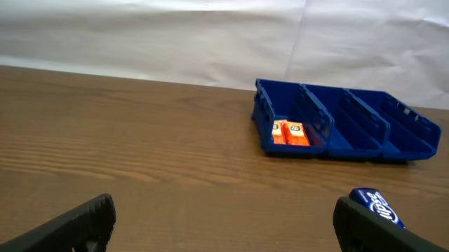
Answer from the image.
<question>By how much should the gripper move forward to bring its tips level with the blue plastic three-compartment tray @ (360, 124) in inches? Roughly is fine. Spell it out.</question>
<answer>Thirteen inches.</answer>
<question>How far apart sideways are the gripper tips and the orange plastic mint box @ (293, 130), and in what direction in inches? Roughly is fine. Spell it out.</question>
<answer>Four inches right.</answer>
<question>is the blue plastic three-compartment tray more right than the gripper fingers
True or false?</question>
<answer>True.</answer>
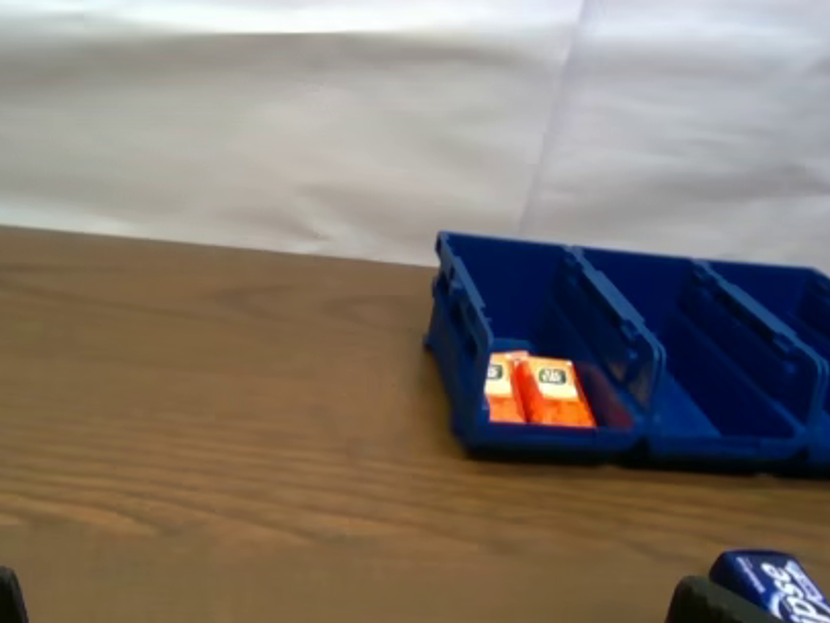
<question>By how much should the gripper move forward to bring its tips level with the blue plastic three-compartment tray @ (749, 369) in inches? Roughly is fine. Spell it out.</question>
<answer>Thirteen inches.</answer>
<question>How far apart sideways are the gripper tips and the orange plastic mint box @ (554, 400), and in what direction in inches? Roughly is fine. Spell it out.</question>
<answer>Five inches right.</answer>
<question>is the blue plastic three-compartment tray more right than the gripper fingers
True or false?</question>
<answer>True.</answer>
